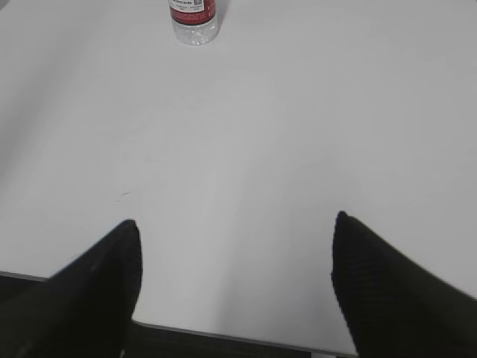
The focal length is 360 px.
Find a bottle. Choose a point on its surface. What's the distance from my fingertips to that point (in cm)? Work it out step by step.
Where the fingertips would meet: pixel (236, 242), depth ≈ 12.1 cm
Bottle: pixel (194, 18), depth ≈ 48.9 cm
Ahead = object depth - fingertip depth = 48.9 - 12.1 = 36.8 cm
Right of the fingertips ≈ -5.9 cm
Down from the fingertips ≈ -22.1 cm
Total distance = √(ahead² + right² + down²) = √(36.8² + (-5.9)² + (-22.1)²) = 43.3 cm
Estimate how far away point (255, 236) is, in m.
0.357
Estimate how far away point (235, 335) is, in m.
0.309
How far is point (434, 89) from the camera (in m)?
0.467
